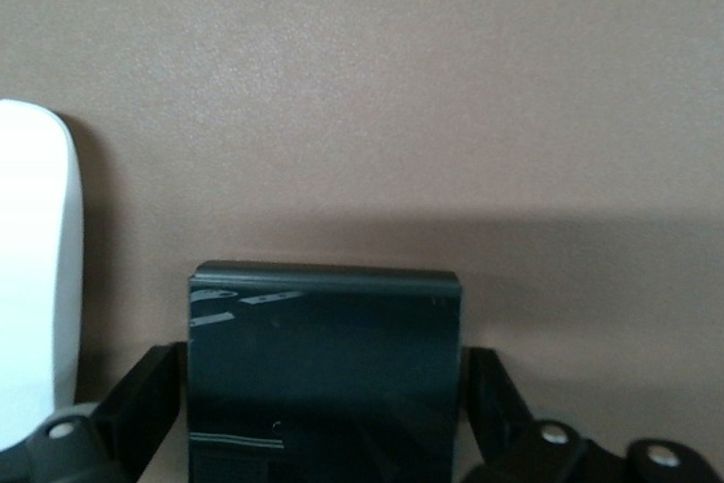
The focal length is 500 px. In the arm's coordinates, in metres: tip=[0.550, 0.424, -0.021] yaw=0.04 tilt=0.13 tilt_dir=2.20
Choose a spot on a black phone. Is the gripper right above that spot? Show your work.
Black phone: pixel (325, 373)
Where the gripper would land: (327, 361)
Offset right in the image ~ 0.004 m
Offset up in the image ~ 0.010 m (measured parallel to the ground, though from here the point appears below the landing spot)
Image right, in the arm's axes = (cos(yaw), sin(yaw)) = (cos(0.04), sin(0.04)) = (0.999, 0.040)
Image up, in the arm's axes = (-sin(yaw), cos(yaw)) = (-0.040, 0.999)
Move = offset right * image right + offset up * image up = 0.004 * (0.999, 0.040) + 0.010 * (-0.040, 0.999) = (0.004, 0.010) m
Target = tip + move = (0.550, 0.424) + (0.004, 0.010) = (0.554, 0.434) m
Distance to move = sqrt(0.004**2 + 0.010**2) = 0.011 m
Lined up (within 0.02 m)? 0.011 < 0.02, so yes
